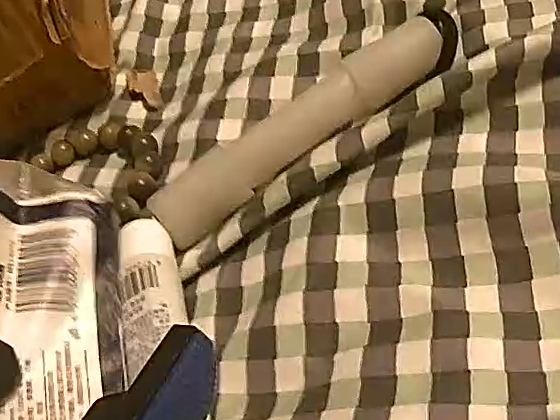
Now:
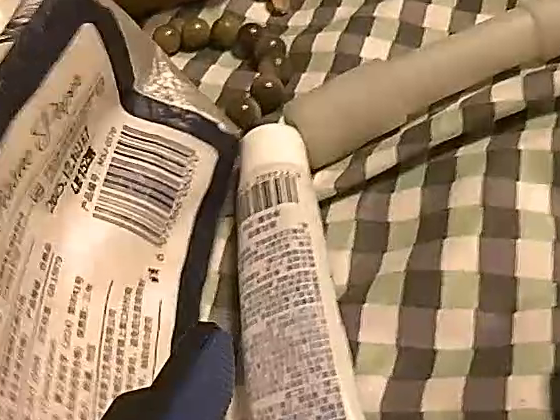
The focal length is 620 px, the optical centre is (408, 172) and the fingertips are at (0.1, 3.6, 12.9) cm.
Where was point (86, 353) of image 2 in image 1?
[36, 409]
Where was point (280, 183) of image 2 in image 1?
[143, 272]
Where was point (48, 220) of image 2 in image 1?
out of view
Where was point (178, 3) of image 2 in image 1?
[71, 116]
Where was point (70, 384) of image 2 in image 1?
out of view
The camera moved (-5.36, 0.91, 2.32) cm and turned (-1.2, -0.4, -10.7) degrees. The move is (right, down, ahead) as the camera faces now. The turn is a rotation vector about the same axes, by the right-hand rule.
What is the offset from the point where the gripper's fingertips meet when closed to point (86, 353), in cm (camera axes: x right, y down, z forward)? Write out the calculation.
In image 1: (36, 409)
Lens distortion: too large to triangulate
Estimated depth ~ 12.4 cm
Right of the camera ~ -7.4 cm
Down from the camera ~ 4.1 cm
Offset = (right, down, depth) - fingertips = (-7.4, 4.1, 12.4) - (0.1, 3.6, 12.9) = (-7.5, 0.5, -0.5) cm
Would the fingertips close on that exact spot? no
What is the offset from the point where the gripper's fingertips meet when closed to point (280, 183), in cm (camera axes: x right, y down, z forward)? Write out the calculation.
In image 1: (143, 272)
Lens distortion: too large to triangulate
Estimated depth ~ 16.2 cm
Right of the camera = (x - centre x) * depth / focal length = (280 - 408) * 16.2 / 620 = -3.3 cm
Down from the camera = (y - centre y) * depth / focal length = (183 - 172) * 16.2 / 620 = 0.3 cm
Offset = (right, down, depth) - fingertips = (-3.3, 0.3, 16.2) - (0.1, 3.6, 12.9) = (-3.4, -3.3, 3.3) cm
Would the fingertips close on that exact spot? no
